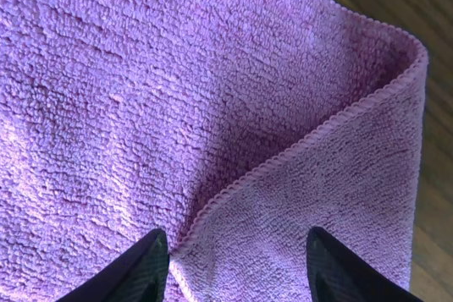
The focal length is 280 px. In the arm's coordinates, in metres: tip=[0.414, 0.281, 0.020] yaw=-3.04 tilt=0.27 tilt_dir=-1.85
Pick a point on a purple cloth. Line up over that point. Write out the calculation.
Purple cloth: pixel (143, 97)
Going straight down, the gripper lands at: (227, 221)
Gap right in the picture ≈ -0.033 m
Gap up in the picture ≈ 0.051 m
Picture right, in the arm's axes = (cos(yaw), sin(yaw)) = (cos(-3.04), sin(-3.04)) = (-0.995, -0.101)
Picture up, in the arm's axes = (-sin(yaw), cos(yaw)) = (0.101, -0.995)
Move = gap right × picture right + gap up × picture up = -0.033 × (-0.995, -0.101) + 0.051 × (0.101, -0.995) = (0.038, -0.047) m
Target = tip + move = (0.414, 0.281) + (0.038, -0.047) = (0.452, 0.234) m
Distance to move = √(0.038² + (-0.047)²) = 0.060 m
Lined up before moving (within 0.02 m)? 0.060 ≥ 0.02, so no
